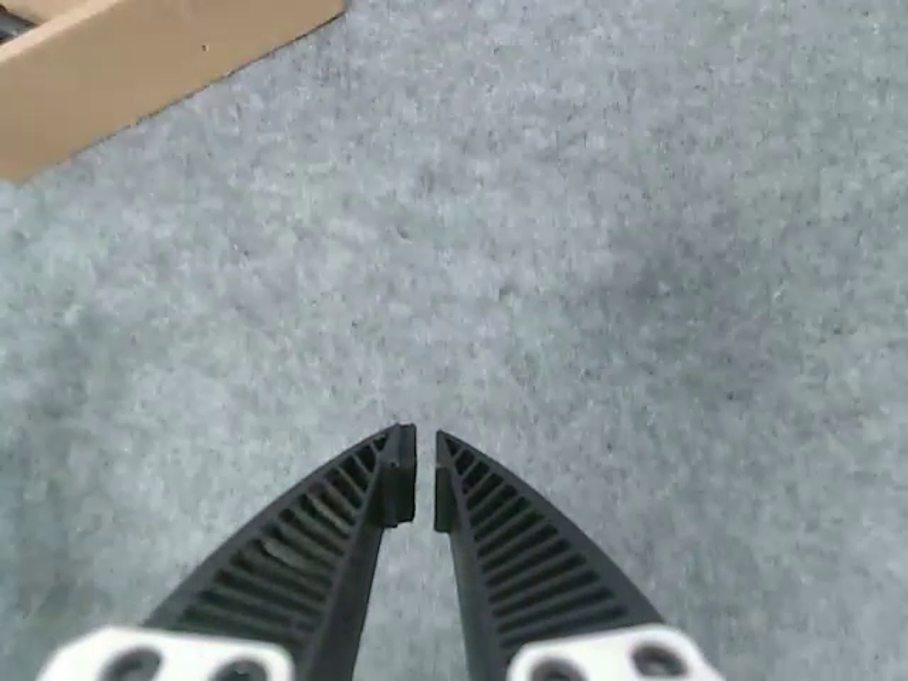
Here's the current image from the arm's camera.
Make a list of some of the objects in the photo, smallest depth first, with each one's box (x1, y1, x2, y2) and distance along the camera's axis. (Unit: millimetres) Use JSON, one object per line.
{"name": "black object", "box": [146, 426, 661, 681], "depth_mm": 90}
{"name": "brown cardboard box", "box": [0, 0, 345, 180], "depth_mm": 272}

